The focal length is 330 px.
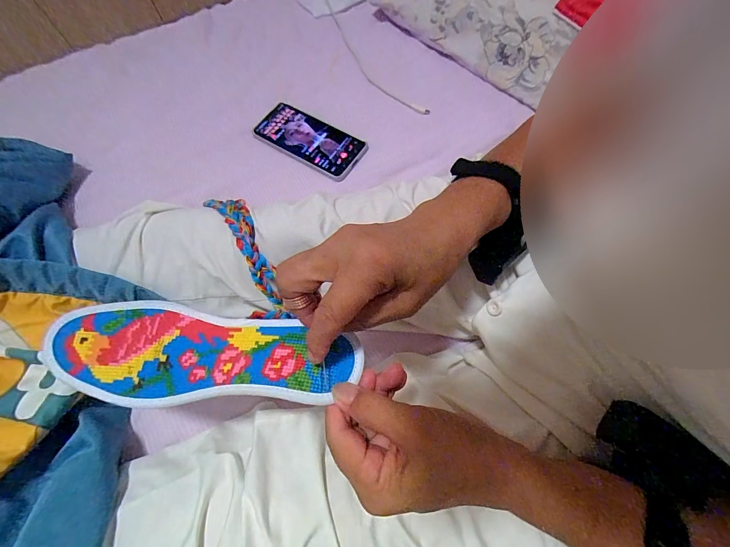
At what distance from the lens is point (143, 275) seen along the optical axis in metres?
0.360

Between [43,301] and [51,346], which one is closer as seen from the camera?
[51,346]

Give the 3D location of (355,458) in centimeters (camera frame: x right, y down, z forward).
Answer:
(-0.6, 11.1, 19.7)

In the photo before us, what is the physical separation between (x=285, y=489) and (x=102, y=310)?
0.200m

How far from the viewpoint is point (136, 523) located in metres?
0.262

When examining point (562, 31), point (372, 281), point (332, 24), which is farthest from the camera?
point (332, 24)

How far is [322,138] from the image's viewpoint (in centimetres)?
49.1

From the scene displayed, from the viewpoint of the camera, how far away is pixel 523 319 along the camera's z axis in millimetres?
299

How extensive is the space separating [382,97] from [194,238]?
361 millimetres

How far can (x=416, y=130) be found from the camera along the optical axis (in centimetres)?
50.3

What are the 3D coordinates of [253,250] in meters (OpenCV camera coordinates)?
(-0.113, -0.023, 0.334)

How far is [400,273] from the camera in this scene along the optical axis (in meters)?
0.188

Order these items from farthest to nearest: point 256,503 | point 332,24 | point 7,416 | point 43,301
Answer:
point 332,24
point 43,301
point 7,416
point 256,503

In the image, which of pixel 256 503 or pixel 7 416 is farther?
pixel 7 416

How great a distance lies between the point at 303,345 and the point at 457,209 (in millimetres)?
148

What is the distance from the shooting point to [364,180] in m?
0.464

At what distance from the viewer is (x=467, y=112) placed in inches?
20.30

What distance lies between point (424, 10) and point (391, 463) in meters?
0.676

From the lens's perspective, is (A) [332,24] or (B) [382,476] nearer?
(B) [382,476]

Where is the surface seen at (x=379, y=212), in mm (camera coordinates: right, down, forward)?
(15, -63, 344)

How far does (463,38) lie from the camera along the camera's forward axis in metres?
0.545

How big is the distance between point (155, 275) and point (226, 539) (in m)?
0.259

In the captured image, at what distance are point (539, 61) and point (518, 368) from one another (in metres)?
0.475
